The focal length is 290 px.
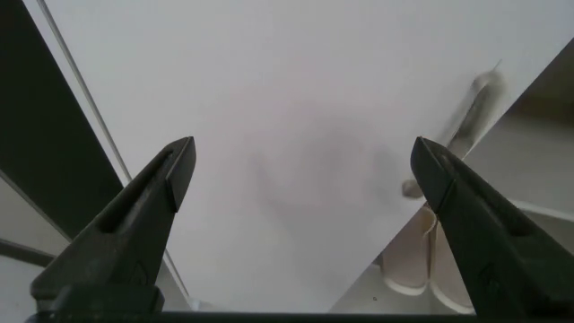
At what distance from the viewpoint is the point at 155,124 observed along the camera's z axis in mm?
289

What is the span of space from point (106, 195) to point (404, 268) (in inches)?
22.70

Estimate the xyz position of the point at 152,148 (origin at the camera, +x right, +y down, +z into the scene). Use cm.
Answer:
(-14.5, -1.3, 31.9)

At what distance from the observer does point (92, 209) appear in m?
0.577

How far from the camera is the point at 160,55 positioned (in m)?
0.226

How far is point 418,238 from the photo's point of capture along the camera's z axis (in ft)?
1.461

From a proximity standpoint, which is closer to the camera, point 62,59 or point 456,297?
point 62,59

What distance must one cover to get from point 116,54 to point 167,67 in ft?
0.139

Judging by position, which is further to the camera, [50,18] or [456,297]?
[456,297]

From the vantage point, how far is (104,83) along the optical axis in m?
0.261

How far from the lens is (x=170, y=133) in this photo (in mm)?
293

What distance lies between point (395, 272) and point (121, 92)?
406 millimetres

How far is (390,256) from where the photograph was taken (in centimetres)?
41.9

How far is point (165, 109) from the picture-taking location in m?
0.270

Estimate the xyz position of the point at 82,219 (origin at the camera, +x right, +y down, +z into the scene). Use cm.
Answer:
(-38.7, 11.3, 55.7)

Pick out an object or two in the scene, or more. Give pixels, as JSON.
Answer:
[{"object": "handle", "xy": [473, 102]}]
